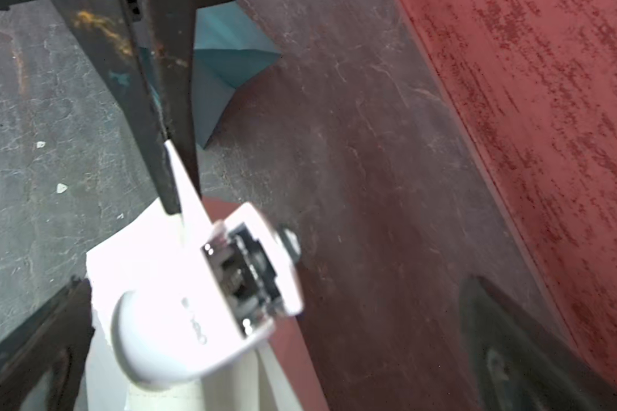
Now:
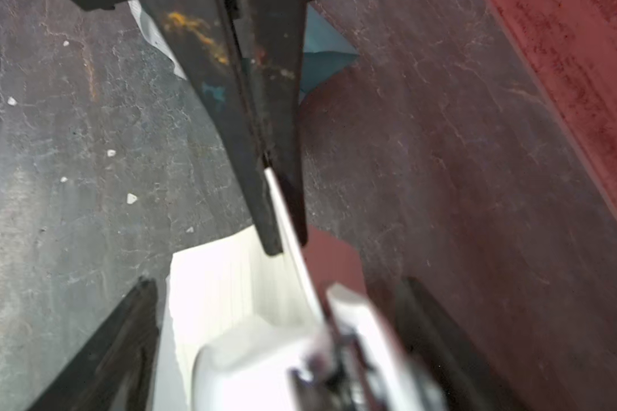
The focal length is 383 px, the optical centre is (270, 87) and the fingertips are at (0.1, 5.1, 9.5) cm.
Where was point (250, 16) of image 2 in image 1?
[149, 16]
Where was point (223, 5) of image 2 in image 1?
[126, 7]
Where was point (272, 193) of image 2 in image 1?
[172, 161]
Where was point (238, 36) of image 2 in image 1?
[138, 32]
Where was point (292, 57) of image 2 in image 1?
[185, 50]
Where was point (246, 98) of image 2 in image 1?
[147, 83]
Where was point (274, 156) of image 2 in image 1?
[172, 130]
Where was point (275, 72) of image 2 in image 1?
[172, 62]
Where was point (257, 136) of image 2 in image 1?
[157, 114]
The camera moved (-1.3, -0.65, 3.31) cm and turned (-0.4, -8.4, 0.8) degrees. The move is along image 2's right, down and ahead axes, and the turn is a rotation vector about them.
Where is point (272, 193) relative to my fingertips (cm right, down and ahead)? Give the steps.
Same point in image 1: (172, 161)
Lens distortion: small
Corrected for the turn = (172, 161) rotated by (0.4, 8.4, -0.8) degrees = (231, 157)
Shift in x = 231 - 272 = -41 px
Pixels from centre = 231 - 270 = -39 px
Depth = (focal length * move right - pixels from centre * move ahead) / shift = (383 * (-1.3) - (-39) * 3.31) / (-41) = (-497.9 - (-129.09)) / (-41) = -368.81 / (-41) = 9.0 cm
Right of the camera ≈ 0.0 cm
Down from the camera ≈ 2.3 cm
From the fingertips = (right, down, depth) - fingertips = (0.0, 2.3, 9.0) - (0.1, 5.1, 9.5) = (-0.1, -2.8, -0.5) cm
Between the fingers? no
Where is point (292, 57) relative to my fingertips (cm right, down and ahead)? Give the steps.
Same point in image 1: (185, 50)
Lens distortion: small
Corrected for the turn = (185, 50) rotated by (0.4, 8.4, -0.8) degrees = (242, 49)
Shift in x = 242 - 292 = -50 px
Pixels from centre = 242 - 270 = -28 px
Depth = (focal length * move right - pixels from centre * move ahead) / shift = (383 * (-1.3) - (-28) * 3.31) / (-50) = (-497.9 - (-92.68)) / (-50) = -405.22 / (-50) = 8.1 cm
Right of the camera = (x - centre x) * depth / focal length = (292 - 270) * 8.1 / 383 = 0.5 cm
Down from the camera = (y - centre y) * depth / focal length = (57 - 87) * 8.1 / 383 = -0.6 cm
From the fingertips = (right, down, depth) - fingertips = (0.5, -0.6, 8.1) - (0.1, 5.1, 9.5) = (0.4, -5.7, -1.4) cm
Between the fingers? no
